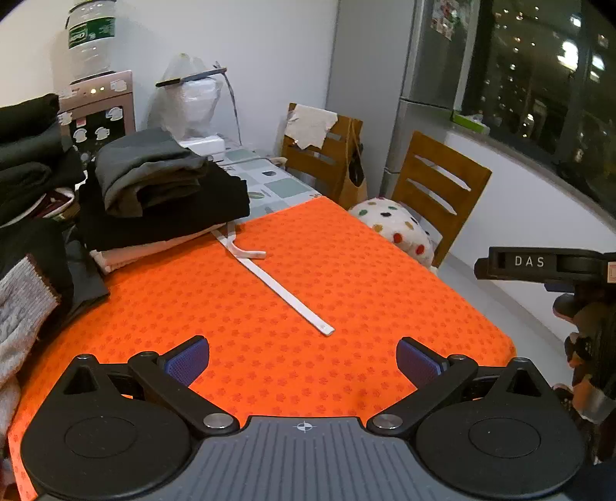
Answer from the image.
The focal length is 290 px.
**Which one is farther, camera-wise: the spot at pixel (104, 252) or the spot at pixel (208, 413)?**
spot at pixel (104, 252)

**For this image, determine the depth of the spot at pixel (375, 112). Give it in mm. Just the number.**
1260

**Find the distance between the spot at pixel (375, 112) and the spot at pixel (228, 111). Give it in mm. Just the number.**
711

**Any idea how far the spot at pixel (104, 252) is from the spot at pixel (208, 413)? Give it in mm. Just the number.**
461

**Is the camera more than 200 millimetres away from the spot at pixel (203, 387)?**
yes

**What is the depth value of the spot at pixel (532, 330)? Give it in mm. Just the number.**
1431

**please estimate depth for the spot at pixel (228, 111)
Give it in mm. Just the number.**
1172

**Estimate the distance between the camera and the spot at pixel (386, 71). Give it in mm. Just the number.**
1101

